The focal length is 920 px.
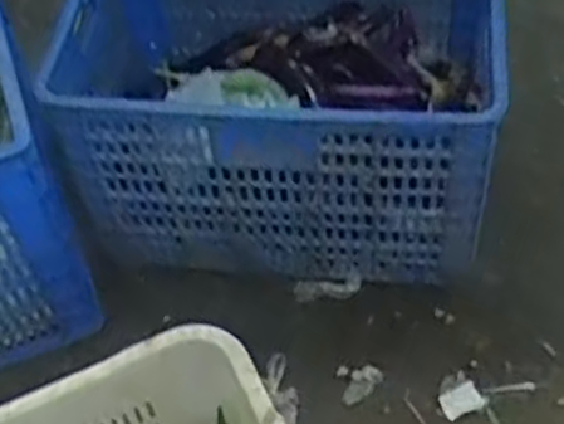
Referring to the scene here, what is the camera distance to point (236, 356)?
97.2cm

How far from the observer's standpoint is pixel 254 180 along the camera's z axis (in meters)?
1.268

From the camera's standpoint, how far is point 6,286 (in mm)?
1245

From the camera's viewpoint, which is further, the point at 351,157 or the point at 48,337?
the point at 48,337

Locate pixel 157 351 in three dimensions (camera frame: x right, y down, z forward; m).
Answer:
(-0.137, 0.154, 1.007)

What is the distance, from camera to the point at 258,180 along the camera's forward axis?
1.267 metres

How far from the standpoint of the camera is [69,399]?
998 millimetres

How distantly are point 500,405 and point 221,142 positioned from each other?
516mm

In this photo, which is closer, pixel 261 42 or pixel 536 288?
pixel 536 288

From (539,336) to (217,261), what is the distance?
1.609ft

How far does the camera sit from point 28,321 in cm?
131.9

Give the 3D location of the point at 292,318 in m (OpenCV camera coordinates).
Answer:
(0.016, 0.167, 1.429)

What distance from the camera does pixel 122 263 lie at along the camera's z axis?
142.1 centimetres

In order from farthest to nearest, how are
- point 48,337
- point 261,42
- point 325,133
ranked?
point 261,42 > point 48,337 > point 325,133

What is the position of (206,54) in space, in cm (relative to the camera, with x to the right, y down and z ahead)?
(-13.4, -27.8, 162.9)

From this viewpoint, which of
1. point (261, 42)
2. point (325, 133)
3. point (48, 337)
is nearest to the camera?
point (325, 133)

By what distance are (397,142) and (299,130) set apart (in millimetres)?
125

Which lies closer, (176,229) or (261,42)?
(176,229)

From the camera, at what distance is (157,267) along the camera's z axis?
4.659 feet

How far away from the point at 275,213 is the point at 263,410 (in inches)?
17.03

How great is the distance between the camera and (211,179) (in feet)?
4.200

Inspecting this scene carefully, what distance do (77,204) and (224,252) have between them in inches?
9.03

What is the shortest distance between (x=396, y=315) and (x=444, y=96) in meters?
0.347
